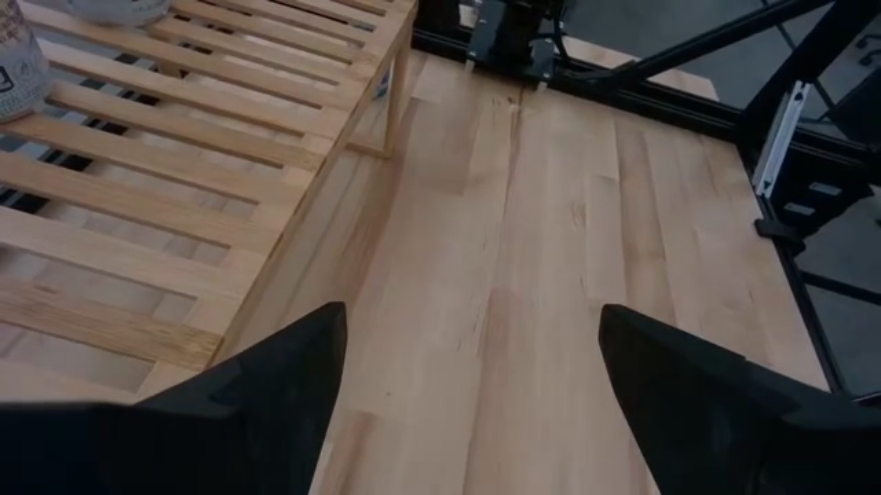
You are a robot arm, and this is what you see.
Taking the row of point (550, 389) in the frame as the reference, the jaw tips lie above it.
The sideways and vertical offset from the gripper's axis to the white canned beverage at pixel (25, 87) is 19.4 cm left and 5.7 cm up.
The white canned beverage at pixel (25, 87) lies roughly 23.1 cm from the fingertips.
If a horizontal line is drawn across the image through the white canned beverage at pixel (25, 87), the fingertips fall below it.
